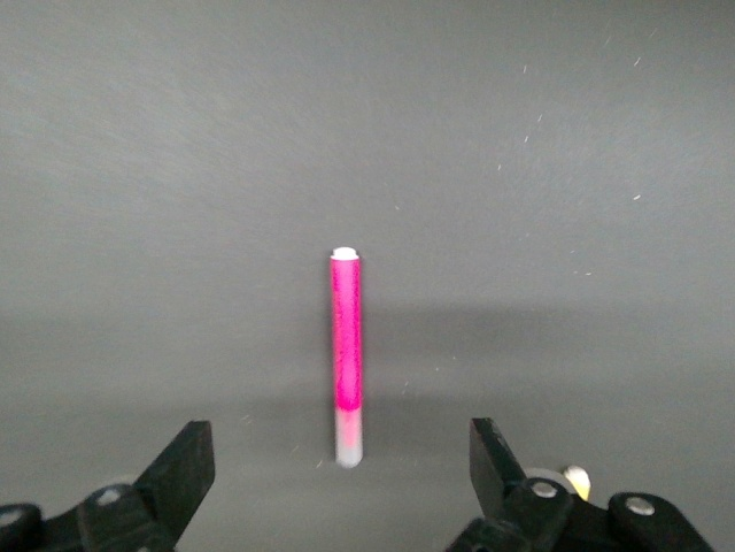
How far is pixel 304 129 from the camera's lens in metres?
0.260

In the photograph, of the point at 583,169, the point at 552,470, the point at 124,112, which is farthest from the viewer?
the point at 552,470

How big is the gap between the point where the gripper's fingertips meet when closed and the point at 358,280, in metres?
0.125

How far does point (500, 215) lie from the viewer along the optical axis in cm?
27.9

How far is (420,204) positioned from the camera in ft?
0.895

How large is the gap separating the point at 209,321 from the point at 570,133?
251 mm

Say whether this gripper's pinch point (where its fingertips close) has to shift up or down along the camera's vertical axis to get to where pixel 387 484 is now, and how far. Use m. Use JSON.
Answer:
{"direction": "down", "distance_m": 0.073}

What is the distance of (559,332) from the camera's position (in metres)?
0.294

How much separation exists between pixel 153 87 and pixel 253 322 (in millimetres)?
145

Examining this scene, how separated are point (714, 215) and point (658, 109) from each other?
0.082 m

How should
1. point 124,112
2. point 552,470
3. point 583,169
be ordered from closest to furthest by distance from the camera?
point 124,112 < point 583,169 < point 552,470

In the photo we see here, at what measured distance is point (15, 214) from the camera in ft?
0.814

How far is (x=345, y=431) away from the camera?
0.919ft

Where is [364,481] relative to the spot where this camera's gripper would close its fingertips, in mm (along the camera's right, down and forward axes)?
(6, 70, 128)

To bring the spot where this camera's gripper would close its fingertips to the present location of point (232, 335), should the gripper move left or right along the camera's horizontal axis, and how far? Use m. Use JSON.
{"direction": "left", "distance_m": 0.074}

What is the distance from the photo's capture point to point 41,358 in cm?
26.0

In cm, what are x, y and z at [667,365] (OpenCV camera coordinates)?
(20.6, 5.8, 30.6)

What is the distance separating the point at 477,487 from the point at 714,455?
286mm

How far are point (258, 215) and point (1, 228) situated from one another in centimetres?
14.2

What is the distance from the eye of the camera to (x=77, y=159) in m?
0.248

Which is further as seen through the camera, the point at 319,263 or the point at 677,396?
the point at 677,396

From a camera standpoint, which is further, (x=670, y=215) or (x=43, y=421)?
(x=670, y=215)

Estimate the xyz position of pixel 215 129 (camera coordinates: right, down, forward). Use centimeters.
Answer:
(-8.9, -8.7, 25.4)

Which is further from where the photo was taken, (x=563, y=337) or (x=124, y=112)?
(x=563, y=337)

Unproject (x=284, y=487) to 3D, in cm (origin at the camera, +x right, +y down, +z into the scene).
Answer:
(-5.6, 13.3, 28.7)

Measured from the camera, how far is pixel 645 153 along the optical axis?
28.5 centimetres

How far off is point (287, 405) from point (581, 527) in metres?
0.208
